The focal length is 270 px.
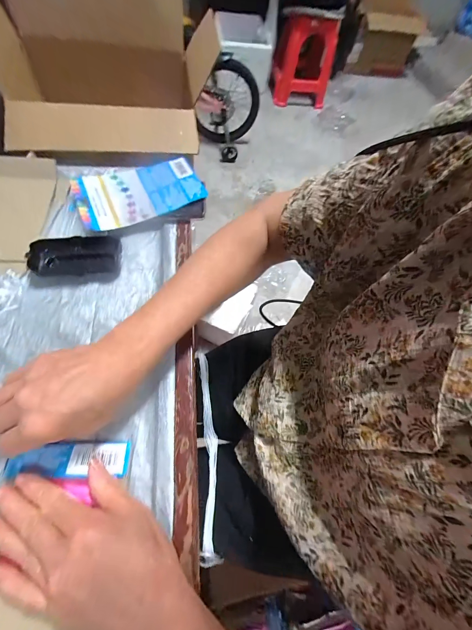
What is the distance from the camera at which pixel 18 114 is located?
756 millimetres

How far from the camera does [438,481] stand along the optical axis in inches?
6.90

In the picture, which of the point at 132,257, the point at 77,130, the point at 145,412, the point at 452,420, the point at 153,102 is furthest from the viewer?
the point at 153,102

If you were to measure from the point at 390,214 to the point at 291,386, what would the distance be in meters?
0.23

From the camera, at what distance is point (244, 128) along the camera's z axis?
1815mm

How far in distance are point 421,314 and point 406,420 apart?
0.265ft

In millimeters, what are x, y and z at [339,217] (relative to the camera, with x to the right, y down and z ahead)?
(95, -89, 249)

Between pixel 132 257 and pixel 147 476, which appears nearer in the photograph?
pixel 147 476

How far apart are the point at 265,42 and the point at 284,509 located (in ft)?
9.68

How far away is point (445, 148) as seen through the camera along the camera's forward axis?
7.17 inches

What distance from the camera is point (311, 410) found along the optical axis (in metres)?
0.34

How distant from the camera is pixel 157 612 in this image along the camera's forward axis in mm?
192

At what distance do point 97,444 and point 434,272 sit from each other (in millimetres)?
338

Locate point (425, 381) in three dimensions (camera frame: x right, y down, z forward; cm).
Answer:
(14.0, 4.9, 20.1)

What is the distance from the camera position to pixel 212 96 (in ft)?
5.00

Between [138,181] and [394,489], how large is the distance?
19.35 inches

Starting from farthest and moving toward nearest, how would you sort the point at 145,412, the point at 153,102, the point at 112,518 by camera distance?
1. the point at 153,102
2. the point at 145,412
3. the point at 112,518

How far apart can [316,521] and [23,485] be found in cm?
28.3

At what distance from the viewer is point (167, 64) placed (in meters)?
1.01

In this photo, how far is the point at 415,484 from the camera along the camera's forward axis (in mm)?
188

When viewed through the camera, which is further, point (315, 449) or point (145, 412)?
point (315, 449)

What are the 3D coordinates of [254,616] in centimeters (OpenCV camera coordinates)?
(4.2, 68.6, 61.6)
